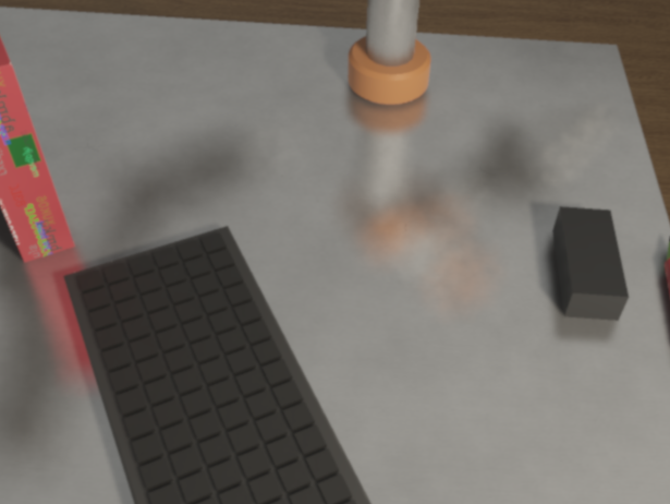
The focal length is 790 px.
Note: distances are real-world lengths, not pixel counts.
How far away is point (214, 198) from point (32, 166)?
156mm

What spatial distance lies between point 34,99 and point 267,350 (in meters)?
0.388

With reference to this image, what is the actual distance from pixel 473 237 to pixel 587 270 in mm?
102

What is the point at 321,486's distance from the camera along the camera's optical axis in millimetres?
484

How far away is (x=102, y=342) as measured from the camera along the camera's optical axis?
0.557 meters

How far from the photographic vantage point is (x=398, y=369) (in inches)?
22.16

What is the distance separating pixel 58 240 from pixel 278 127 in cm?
22.9

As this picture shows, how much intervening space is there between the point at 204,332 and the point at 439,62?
41.6 cm

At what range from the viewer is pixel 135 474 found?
49.3 centimetres

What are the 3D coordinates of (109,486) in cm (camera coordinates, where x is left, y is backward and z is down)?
(14.2, -50.3, 14.7)

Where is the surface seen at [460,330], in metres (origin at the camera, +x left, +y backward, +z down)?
(-0.094, -0.587, 0.058)

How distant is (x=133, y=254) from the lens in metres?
0.617

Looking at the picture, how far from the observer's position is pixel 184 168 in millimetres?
706

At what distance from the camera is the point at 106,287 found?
594mm

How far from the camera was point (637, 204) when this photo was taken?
68.0 centimetres

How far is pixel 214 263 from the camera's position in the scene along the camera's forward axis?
1.993ft

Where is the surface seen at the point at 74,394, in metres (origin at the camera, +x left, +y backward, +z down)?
(0.178, -0.548, 0.097)
